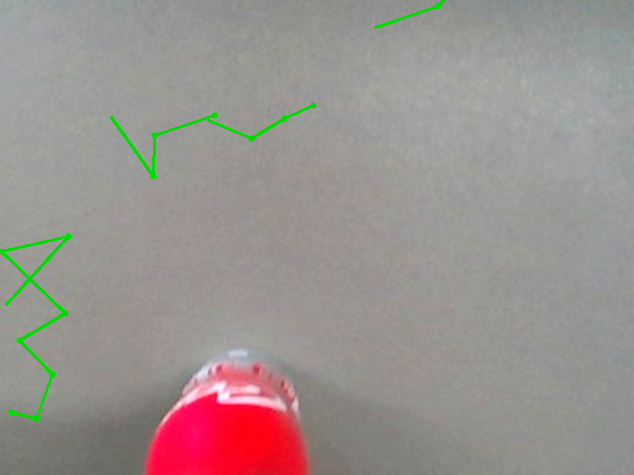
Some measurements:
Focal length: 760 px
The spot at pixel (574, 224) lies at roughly 34.4 cm from the camera.
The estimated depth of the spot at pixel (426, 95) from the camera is 34.2 cm.
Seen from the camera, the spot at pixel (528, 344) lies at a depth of 34.1 cm.
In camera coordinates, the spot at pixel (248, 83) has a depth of 33.6 cm.
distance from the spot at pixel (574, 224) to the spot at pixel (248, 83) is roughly 15.5 cm
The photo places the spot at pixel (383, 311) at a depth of 33.7 cm.
